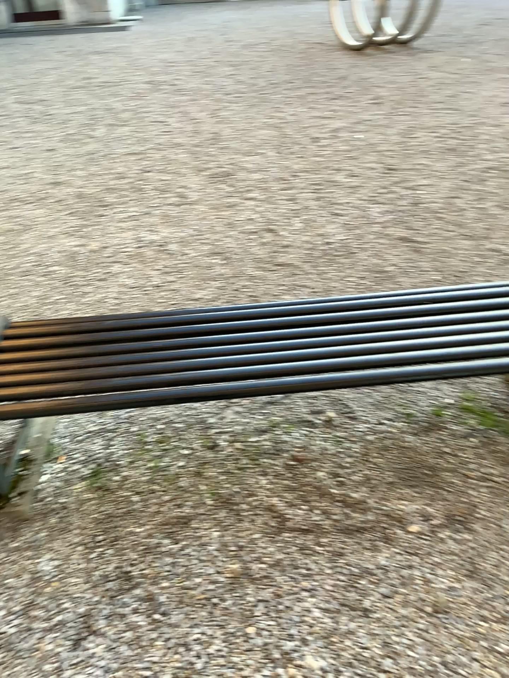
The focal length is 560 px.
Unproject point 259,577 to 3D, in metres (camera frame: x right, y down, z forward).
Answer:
(0.02, 0.72, 1.65)

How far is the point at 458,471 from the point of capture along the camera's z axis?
6.47 feet

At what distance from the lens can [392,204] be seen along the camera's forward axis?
13.4 ft

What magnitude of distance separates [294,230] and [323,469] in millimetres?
2099

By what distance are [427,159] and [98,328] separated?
12.6 feet

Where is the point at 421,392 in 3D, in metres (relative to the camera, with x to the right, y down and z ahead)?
(0.71, 0.25, 2.36)

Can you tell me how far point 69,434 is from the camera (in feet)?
7.09

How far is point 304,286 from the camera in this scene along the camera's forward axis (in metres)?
3.12

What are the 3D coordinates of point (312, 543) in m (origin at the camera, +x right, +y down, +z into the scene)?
(0.19, 0.66, 1.75)

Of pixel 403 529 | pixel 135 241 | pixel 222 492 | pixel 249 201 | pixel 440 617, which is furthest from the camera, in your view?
pixel 249 201

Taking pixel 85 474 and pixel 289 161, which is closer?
pixel 85 474

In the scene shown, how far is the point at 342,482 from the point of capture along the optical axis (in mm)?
1946

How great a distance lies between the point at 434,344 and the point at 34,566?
1428mm

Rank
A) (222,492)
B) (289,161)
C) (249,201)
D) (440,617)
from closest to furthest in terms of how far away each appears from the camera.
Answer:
(440,617) < (222,492) < (249,201) < (289,161)

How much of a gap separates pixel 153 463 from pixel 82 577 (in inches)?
18.7

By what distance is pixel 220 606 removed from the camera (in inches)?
62.4

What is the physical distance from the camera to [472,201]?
4.05m

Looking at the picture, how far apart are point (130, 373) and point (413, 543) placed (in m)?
1.02

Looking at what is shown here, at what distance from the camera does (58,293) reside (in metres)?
3.14

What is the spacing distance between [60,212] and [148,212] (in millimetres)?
673

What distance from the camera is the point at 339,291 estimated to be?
308cm

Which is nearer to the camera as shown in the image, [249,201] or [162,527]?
[162,527]

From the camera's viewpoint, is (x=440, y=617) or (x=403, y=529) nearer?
(x=440, y=617)
